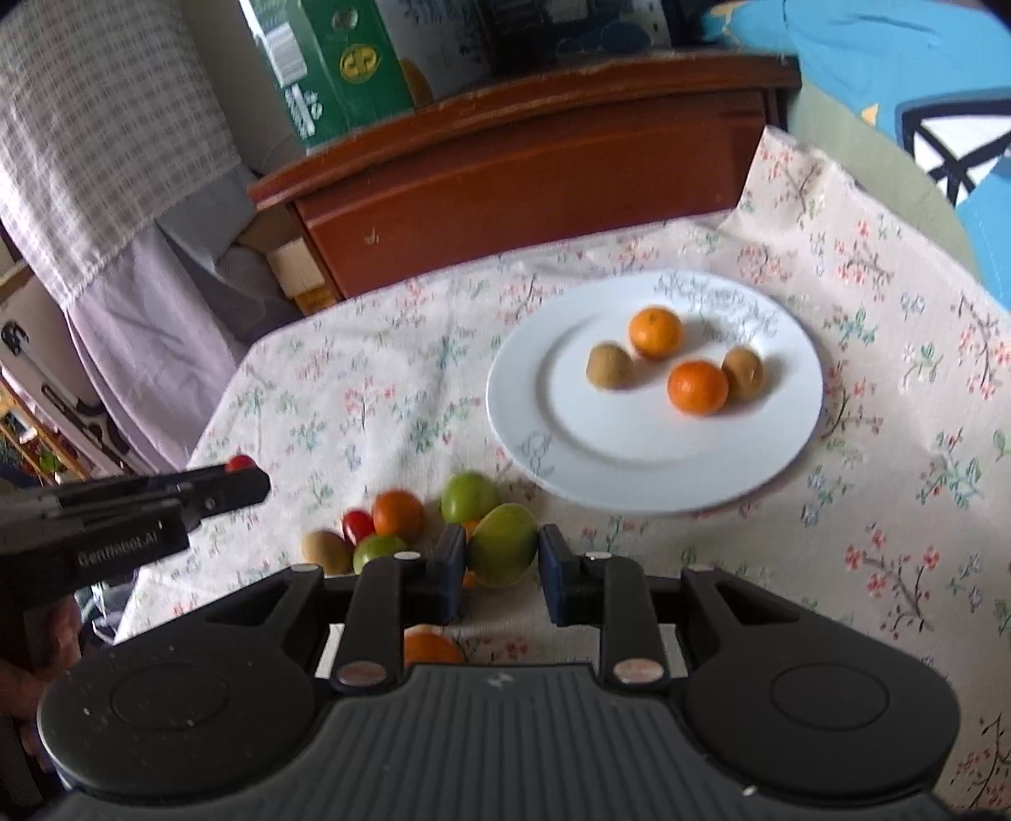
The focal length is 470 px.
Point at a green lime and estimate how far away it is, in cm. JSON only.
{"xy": [503, 542], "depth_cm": 13.8}
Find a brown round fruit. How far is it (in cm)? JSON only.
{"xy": [742, 366], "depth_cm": 22.9}
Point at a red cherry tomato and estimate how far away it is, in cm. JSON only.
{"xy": [356, 523], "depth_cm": 25.1}
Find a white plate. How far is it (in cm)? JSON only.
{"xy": [623, 451], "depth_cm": 24.5}
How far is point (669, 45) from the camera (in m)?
0.373
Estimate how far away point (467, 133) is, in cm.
32.7
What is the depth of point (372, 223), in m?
0.395
